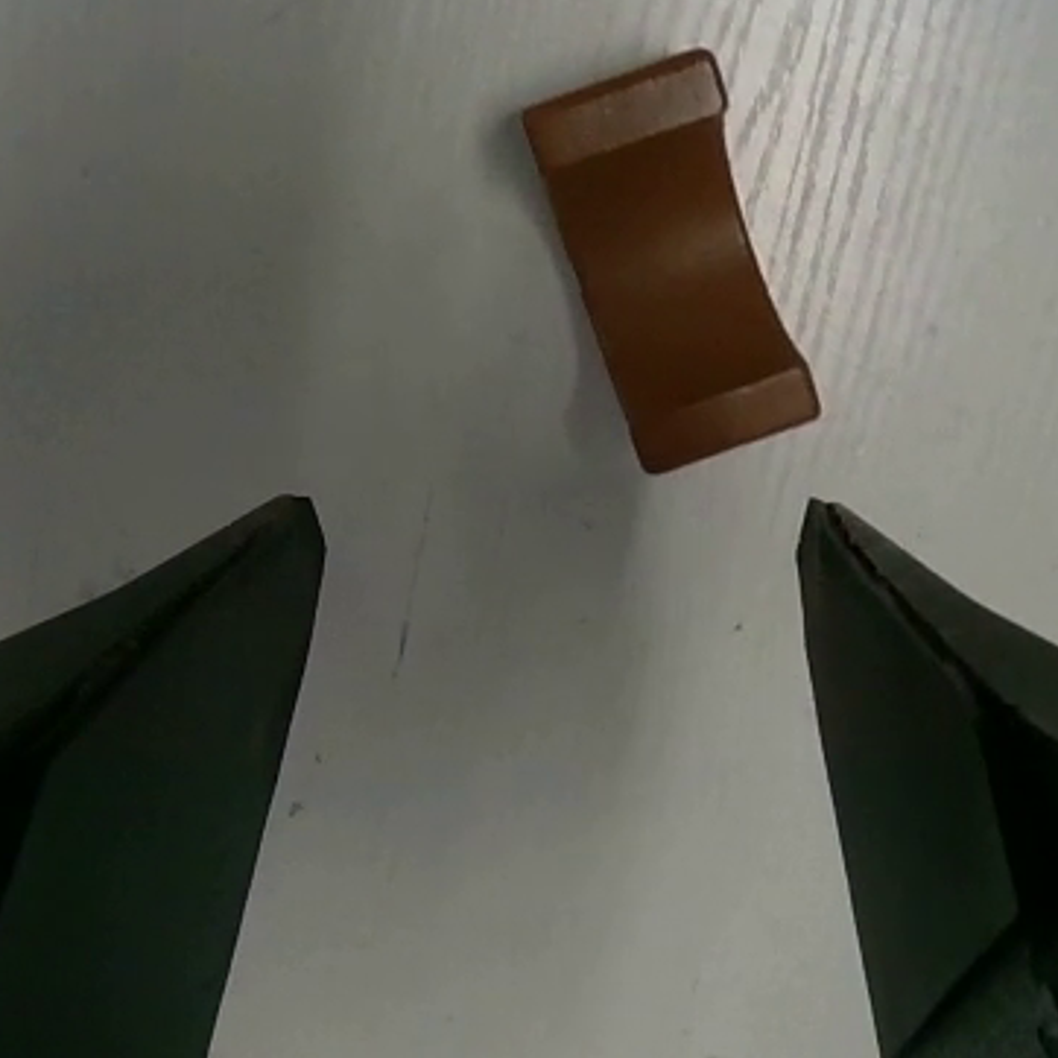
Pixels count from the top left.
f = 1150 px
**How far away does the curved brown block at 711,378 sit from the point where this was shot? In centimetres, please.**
It's about 17.8 cm away.

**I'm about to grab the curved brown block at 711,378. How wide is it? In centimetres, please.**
2.8 cm wide.

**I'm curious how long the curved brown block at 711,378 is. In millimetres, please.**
It measures roughly 57 mm.

